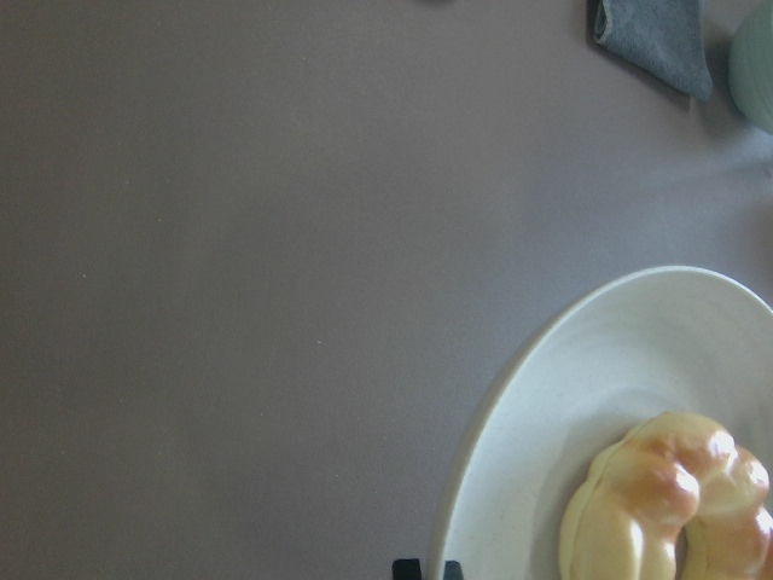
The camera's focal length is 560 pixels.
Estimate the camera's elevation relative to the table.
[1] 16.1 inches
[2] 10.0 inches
2
